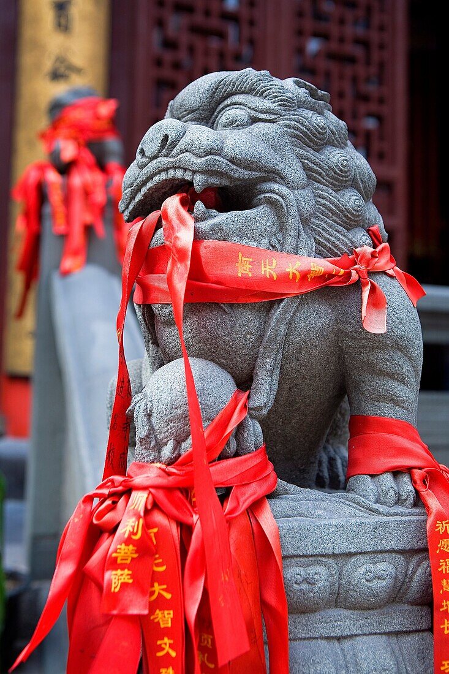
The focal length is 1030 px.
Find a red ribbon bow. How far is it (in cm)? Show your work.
Location: (271, 274)
Endpoints: (143, 268), (419, 283)
Size in the image = √((419 - 143)² + (283 - 268)²) = 276 px
Real size ≈ 31.5 cm
Distance from the camera = focal length × real size / size in the image = 1030 × 31.5 / 276 = 117.6 cm
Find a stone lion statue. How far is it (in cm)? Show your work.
Location: (299, 216)
Endpoints: (215, 75), (370, 499)
Size in the image = √((370 - 215)² + (499 - 75)²) = 451 px
Real size ≈ 53.9 cm
Distance from the camera = focal length × real size / size in the image = 1030 × 53.9 / 451 = 123.1 cm
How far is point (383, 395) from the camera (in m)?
1.23
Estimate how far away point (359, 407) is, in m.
1.25
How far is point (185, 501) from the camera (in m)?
1.12
